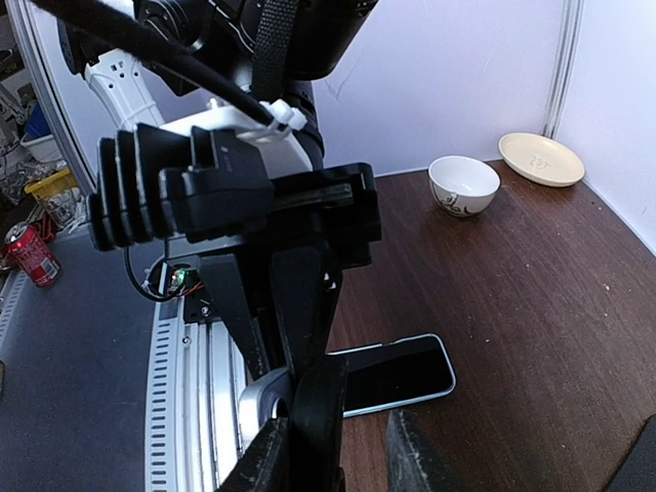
Guess how far the spot at pixel 85,469 is from the lens. Report lengths in millimetres.
=> 272 mm
In terms of depth, which comes first from the camera: the spot at pixel 273,249 or the spot at pixel 492,405?
=> the spot at pixel 273,249
Depth to the spot at pixel 220,109, please. Report lengths in millimetres.
=> 78 mm
Say how far the spot at pixel 331,255 is from the spot at pixel 85,469. Report lengths in millimetres.
=> 404 mm
the depth at the spot at pixel 581,90? Report lengths in millimetres.
=> 570 mm
Estimate the real-world distance between the spot at pixel 273,249 and the spot at pixel 581,90. Report lengths in millimetres.
=> 785 mm
